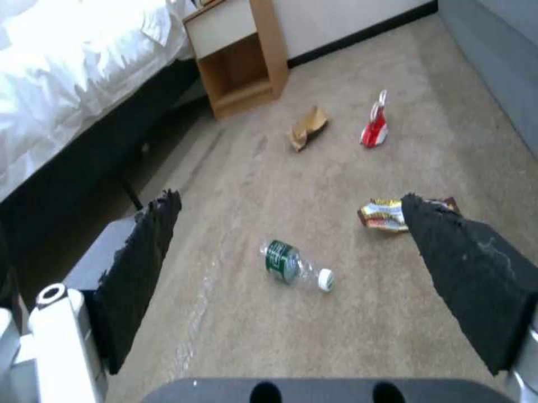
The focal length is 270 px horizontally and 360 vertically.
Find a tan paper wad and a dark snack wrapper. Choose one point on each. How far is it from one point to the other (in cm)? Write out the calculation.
Tan paper wad: at (307, 127), depth ≈ 99.6 cm
Dark snack wrapper: at (384, 214), depth ≈ 58.5 cm
Offset across the image ≈ 25.1 cm
Depth offset = 99.6 - 58.5 = 41.1 cm
Straight-line distance = sqrt(offset across the image^2 + depth offset^2) = sqrt(25.1^2 + 41.1^2) = 48.2 cm
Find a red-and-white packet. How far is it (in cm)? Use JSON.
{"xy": [375, 126], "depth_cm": 85.5}
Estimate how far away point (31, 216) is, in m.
0.792
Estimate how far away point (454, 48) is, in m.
1.070
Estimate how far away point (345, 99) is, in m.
1.151
